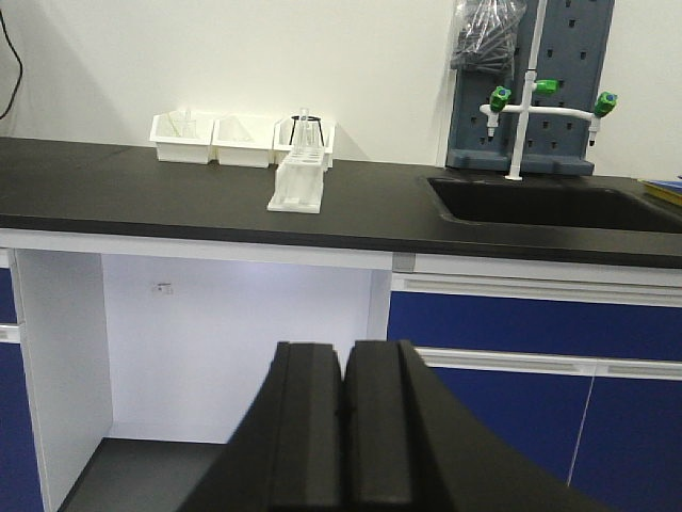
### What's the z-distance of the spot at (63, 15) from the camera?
1.474 m.

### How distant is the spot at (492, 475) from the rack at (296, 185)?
0.942 m.

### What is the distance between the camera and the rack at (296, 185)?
0.997 m.

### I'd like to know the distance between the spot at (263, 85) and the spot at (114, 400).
0.948 m.

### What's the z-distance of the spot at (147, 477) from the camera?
1.299 m.

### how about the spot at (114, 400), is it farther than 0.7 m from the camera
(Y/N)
Y.

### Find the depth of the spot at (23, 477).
1.071 m.

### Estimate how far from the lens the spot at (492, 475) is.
0.070 m.

